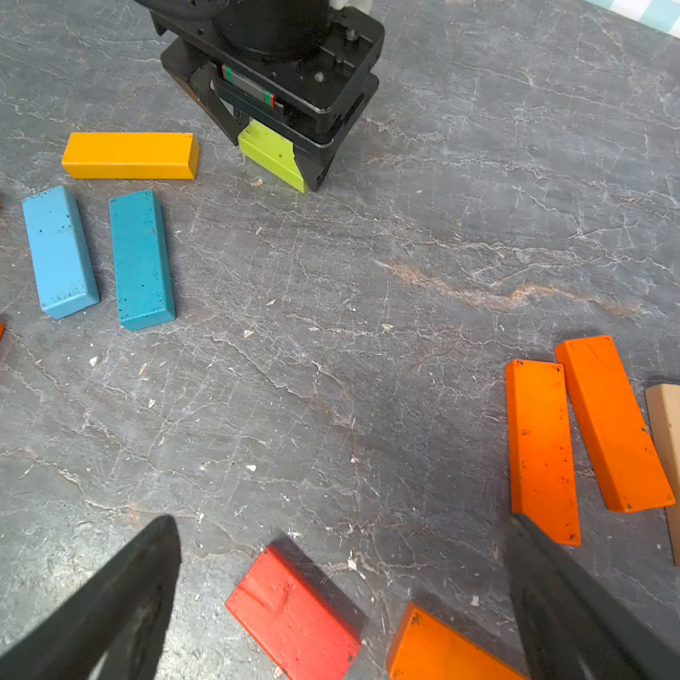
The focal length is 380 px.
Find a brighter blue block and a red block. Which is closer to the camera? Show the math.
Brighter blue block: pixel (141, 258), depth ≈ 24.6 cm
Red block: pixel (311, 643), depth ≈ 17.6 cm
Compare the depths: 17.6 < 24.6
Answer: red block
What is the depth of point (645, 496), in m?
0.199
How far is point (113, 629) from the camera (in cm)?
7.2
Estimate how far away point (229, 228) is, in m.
0.273
